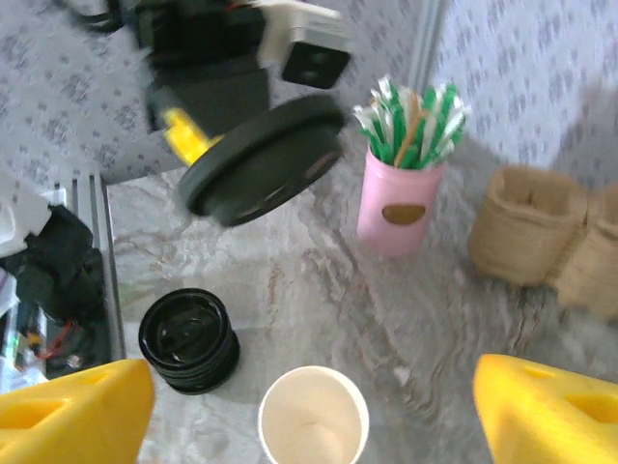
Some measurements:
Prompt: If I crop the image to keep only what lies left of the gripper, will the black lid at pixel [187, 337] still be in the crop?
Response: yes

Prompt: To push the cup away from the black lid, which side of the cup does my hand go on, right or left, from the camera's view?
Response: left

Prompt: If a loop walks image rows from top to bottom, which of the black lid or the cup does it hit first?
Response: the black lid

